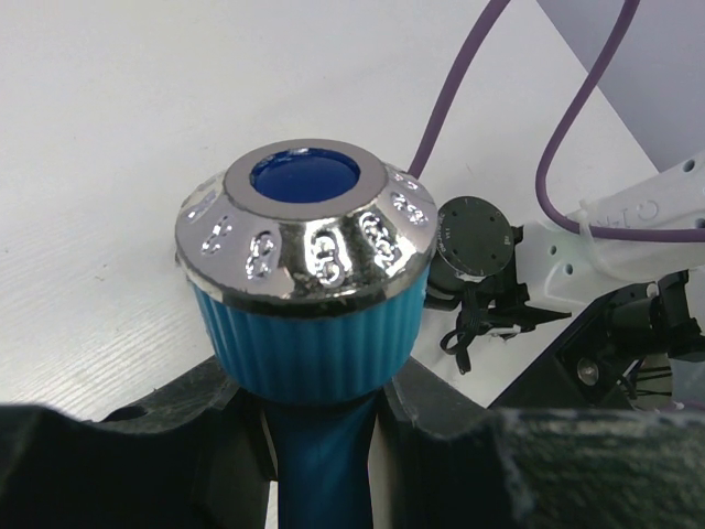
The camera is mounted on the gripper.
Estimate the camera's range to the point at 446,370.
471 mm

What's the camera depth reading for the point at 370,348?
77 mm

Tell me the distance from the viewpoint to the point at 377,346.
77 mm

